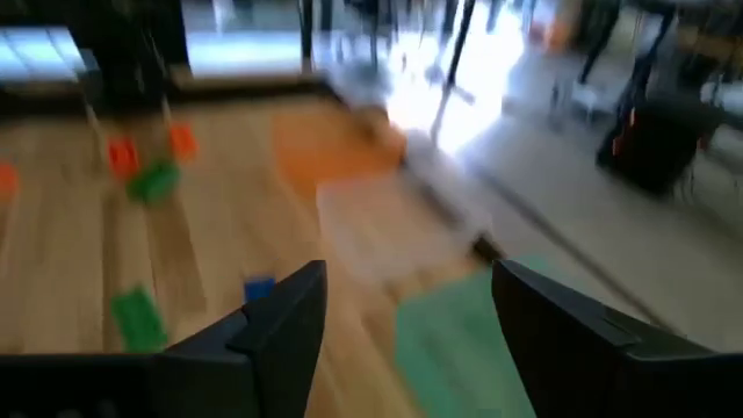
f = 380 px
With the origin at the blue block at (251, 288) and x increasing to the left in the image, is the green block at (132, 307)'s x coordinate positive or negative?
positive
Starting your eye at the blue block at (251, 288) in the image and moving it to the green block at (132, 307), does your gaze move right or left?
left
